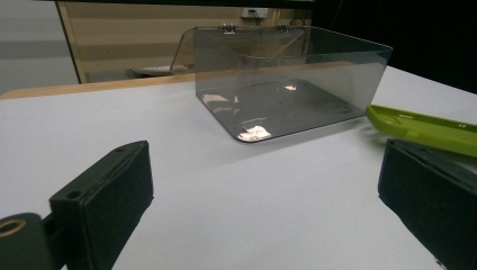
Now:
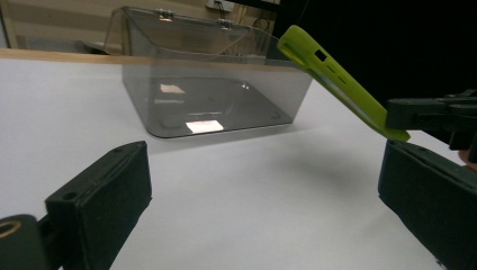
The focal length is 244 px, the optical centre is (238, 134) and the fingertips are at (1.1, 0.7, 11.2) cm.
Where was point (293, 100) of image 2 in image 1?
[362, 93]
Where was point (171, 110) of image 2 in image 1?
[251, 116]
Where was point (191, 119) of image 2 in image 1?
[271, 122]
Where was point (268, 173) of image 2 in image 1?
[348, 172]
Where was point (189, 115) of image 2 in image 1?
[267, 118]
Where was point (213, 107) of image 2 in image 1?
[284, 109]
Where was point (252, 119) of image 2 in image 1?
[324, 116]
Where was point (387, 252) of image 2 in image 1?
out of view
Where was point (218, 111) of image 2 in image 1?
[291, 112]
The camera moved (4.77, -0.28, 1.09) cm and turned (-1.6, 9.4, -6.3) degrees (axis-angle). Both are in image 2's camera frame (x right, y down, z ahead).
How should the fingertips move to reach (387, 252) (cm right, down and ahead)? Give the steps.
In image 1: out of view, so can't triangulate
Depth ≈ 21.5 cm
Right of the camera ≈ 13.3 cm
Down from the camera ≈ 10.5 cm
From the fingertips = (right, down, depth) - fingertips = (13.3, 10.5, 21.5) - (1.1, 0.7, 11.2) = (12.2, 9.8, 10.3) cm
Between the fingers? no
